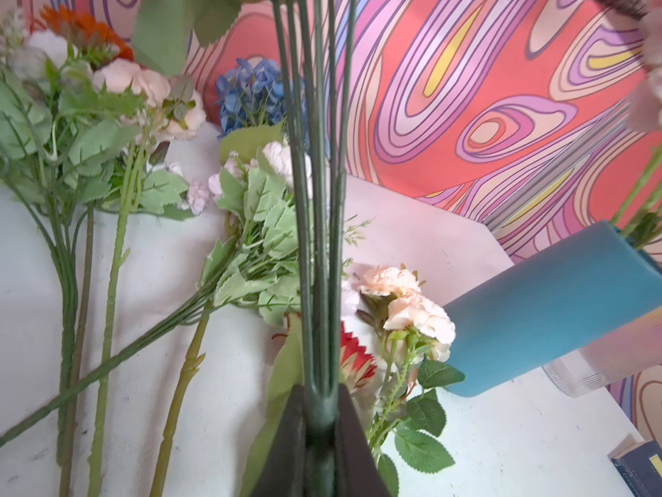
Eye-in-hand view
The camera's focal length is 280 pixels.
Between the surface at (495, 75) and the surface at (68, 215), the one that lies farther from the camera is the surface at (495, 75).
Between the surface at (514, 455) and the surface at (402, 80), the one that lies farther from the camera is the surface at (402, 80).
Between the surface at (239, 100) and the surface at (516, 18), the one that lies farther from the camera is the surface at (516, 18).
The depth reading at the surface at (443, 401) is 32.8cm.
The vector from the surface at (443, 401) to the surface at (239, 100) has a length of 44.2cm.
